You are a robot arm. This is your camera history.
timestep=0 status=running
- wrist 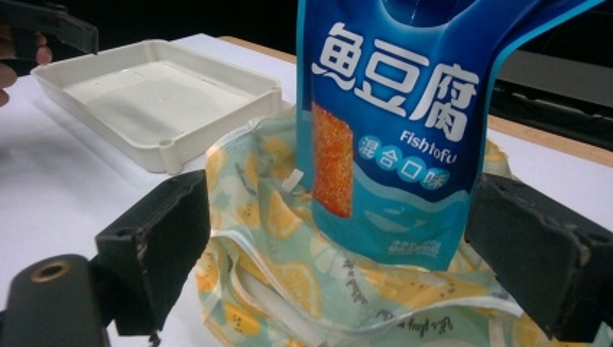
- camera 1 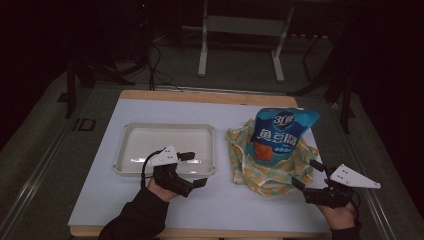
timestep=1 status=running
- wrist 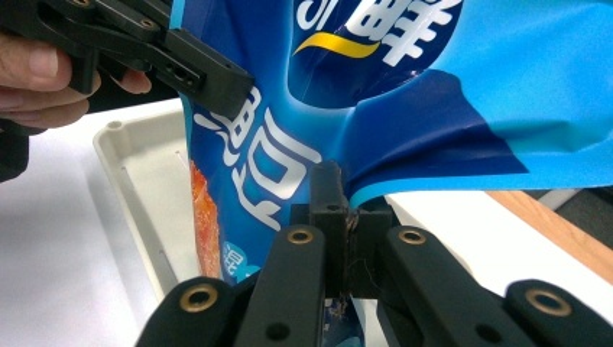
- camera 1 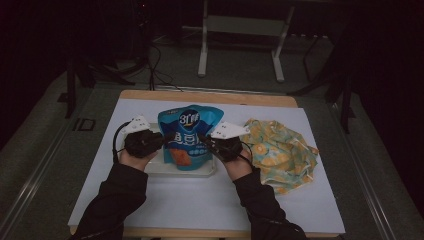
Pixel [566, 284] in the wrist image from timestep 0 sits 6.2cm from the camera.
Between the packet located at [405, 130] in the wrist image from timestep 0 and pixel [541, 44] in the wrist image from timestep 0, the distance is 182.4cm.
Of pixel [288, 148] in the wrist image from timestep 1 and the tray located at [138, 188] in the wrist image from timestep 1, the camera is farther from the tray located at [138, 188] in the wrist image from timestep 1.
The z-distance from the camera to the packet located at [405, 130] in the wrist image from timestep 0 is 18.7cm.
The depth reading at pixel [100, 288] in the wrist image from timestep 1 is 23.0cm.
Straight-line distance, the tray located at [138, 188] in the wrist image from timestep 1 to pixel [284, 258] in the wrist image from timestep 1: 28.7cm.
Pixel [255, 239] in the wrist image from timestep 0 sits 18.6cm from the camera.
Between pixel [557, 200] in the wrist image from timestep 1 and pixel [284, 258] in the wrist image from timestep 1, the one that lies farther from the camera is pixel [557, 200] in the wrist image from timestep 1.
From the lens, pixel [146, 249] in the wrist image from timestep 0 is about 6.4cm away.
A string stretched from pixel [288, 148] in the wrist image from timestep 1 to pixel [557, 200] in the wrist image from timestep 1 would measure 162.2cm.
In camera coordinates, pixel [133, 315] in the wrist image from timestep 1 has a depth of 21.9cm.
